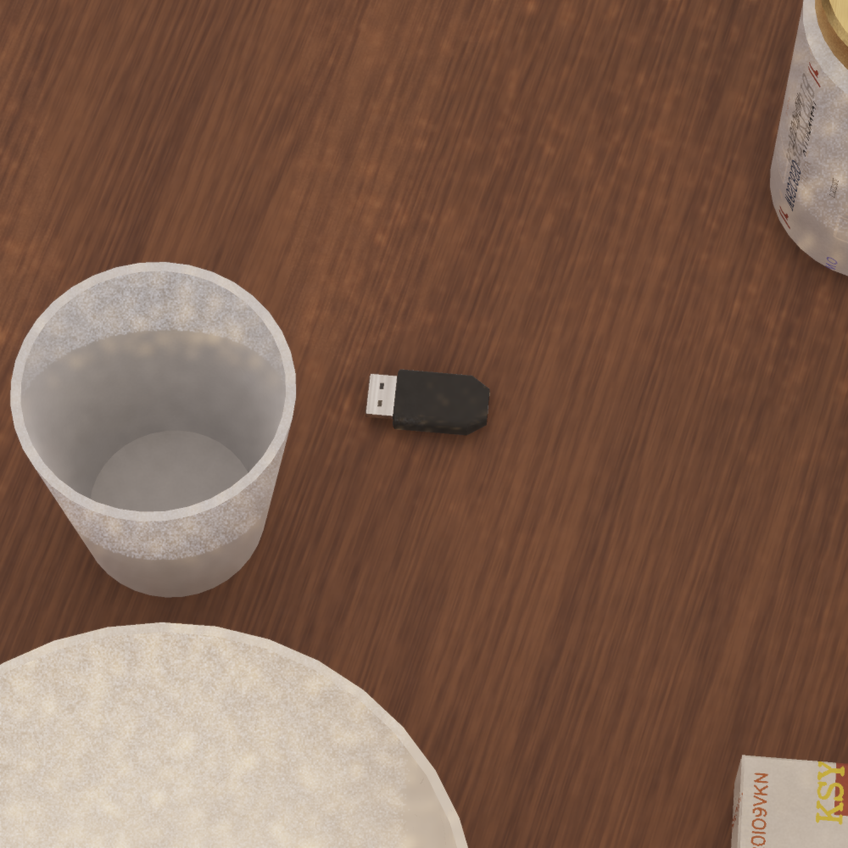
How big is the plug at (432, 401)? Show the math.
Real span ≈ 3.9 cm
Endpoints: (367, 396), (487, 407)
Span in pixels = sqrt((487 - 367)^2 + (407 - 396)^2) = 121 px
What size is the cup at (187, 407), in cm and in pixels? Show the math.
Real span ≈ 8.2 cm
Endpoints: (53, 496), (286, 343)
Span in pixels = sqrt((286 - 53)^2 + (496 - 343)^2) = 279 px
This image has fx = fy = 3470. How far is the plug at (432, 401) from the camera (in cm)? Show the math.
Distance from the camera = focal length * real span / span in pixels = 3470 * 3.9 / 121 = 111.8 cm
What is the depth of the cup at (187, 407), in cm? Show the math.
Distance from the camera = focal length * real span / span in pixels = 3470 * 8.2 / 279 = 102.0 cm
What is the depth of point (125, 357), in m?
1.067
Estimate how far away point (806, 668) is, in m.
1.080
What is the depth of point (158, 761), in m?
1.051
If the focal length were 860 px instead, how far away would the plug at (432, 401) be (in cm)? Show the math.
Distance from the camera = focal length * real span / span in pixels = 860 * 3.9 / 121 = 27.7 cm
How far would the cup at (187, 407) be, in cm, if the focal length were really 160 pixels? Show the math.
Distance from the camera = focal length * real span / span in pixels = 160 * 8.2 / 279 = 4.7 cm
